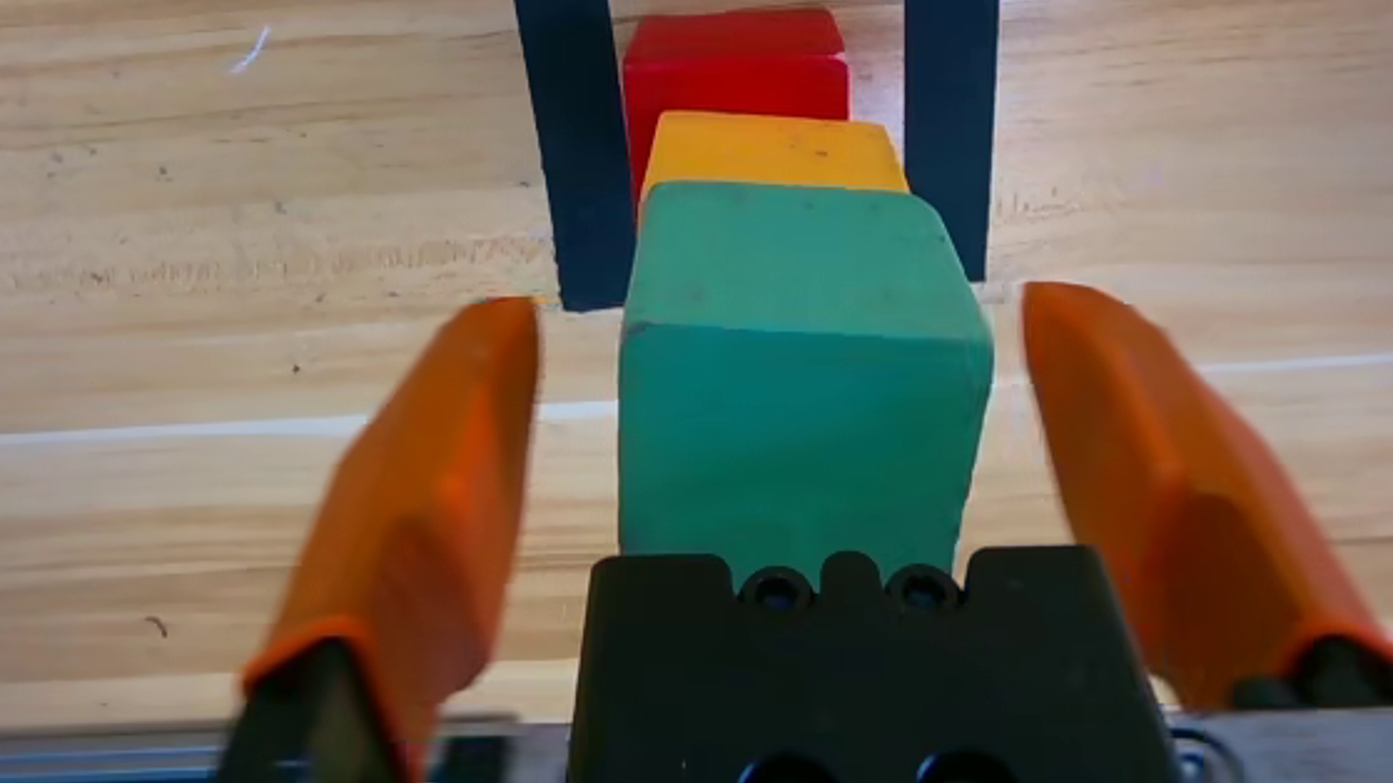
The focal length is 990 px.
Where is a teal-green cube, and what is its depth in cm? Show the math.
Pixel: (806, 340)
Edges: (621, 377), (987, 394)
Apparent size = √((987 − 621)² + (394 − 377)²) = 366 px
Real size ≈ 4.0 cm
Distance from the camera = focal length × real size / apparent size = 990 × 4.0 / 366 = 10.8 cm
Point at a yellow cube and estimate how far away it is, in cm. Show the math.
Pixel: (701, 145)
Edges: (652, 156), (891, 146)
Apparent size = √((891 − 652)² + (156 − 146)²) = 239 px
Real size ≈ 4.1 cm
Distance from the camera = focal length × real size / apparent size = 990 × 4.1 / 239 = 17.0 cm
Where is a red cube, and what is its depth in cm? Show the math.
Pixel: (738, 63)
Edges: (627, 108), (848, 88)
Apparent size = √((848 − 627)² + (108 − 88)²) = 222 px
Real size ≈ 3.9 cm
Distance from the camera = focal length × real size / apparent size = 990 × 3.9 / 222 = 17.4 cm
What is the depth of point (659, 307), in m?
0.108
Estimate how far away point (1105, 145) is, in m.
0.220
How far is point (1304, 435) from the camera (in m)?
0.254
